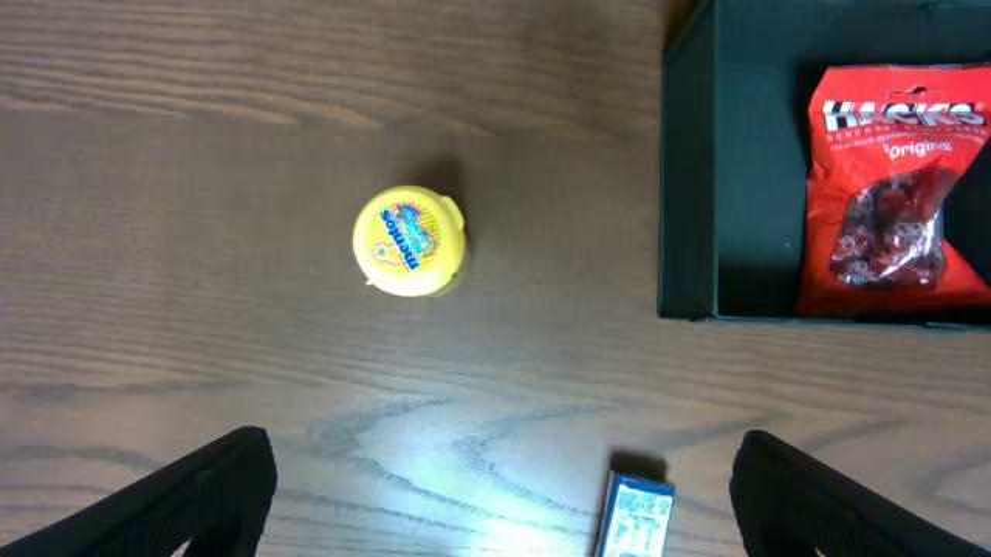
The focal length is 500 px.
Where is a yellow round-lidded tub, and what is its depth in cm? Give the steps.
Location: (411, 242)
Opposite edges: (353, 241), (465, 241)
Apparent size = 465 − 353 = 112 px
Physical size ≈ 5.6 cm
Depth = focal length × physical size / apparent size = 500 × 5.6 / 112 = 25.0 cm
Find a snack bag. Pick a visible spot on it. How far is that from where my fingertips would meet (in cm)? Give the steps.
Where the fingertips would meet: pixel (493, 456), depth ≈ 9.5 cm
Snack bag: pixel (900, 116), depth ≈ 30.2 cm
Ahead = object depth − fingertip depth = 30.2 − 9.5 = 20.7 cm
Right of the fingertips ≈ 24.5 cm
Down from the fingertips ≈ -13.2 cm
Distance = √(ahead² + right² + down²) = √(20.7² + 24.5² + (-13.2)²) = 34.7 cm
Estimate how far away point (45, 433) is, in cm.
33.6
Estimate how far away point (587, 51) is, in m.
0.352
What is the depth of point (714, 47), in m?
0.269
